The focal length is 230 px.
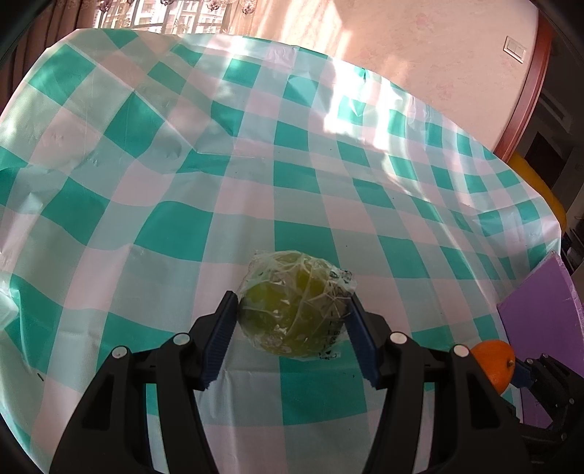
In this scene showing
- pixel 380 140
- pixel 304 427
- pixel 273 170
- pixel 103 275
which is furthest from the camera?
pixel 380 140

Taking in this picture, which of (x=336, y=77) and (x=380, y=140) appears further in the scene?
(x=380, y=140)

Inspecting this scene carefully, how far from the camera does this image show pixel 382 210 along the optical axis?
27.2 centimetres

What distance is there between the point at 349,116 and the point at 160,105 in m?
0.338

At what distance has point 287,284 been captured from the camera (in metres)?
0.098

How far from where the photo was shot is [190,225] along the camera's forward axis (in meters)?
0.175

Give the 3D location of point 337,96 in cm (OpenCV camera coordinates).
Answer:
(9.0, -27.5, 36.3)

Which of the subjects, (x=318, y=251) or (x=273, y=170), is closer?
(x=318, y=251)

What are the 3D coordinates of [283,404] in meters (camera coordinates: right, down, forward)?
(-0.004, 0.096, 0.105)

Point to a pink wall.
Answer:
[420, 47]

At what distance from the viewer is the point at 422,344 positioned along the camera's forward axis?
5.99 inches

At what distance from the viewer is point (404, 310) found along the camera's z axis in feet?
0.570

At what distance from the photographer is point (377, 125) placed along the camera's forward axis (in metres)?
0.392

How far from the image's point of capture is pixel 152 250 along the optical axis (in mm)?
146

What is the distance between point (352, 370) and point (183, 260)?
0.468 feet

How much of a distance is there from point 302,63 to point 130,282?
0.429 meters

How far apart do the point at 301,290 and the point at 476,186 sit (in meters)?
0.548

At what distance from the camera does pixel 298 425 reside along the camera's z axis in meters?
0.098
